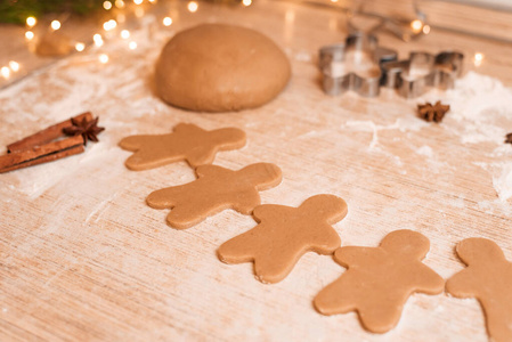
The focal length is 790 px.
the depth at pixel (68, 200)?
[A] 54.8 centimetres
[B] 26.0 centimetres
A
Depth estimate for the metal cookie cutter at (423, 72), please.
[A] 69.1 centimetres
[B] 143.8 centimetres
A
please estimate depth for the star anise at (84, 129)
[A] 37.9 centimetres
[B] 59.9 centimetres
B
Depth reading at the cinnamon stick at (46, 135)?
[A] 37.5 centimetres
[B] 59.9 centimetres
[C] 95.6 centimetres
B
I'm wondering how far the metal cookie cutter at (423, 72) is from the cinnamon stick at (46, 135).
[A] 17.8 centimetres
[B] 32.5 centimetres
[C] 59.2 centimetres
B
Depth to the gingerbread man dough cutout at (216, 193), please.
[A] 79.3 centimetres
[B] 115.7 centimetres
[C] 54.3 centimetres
C
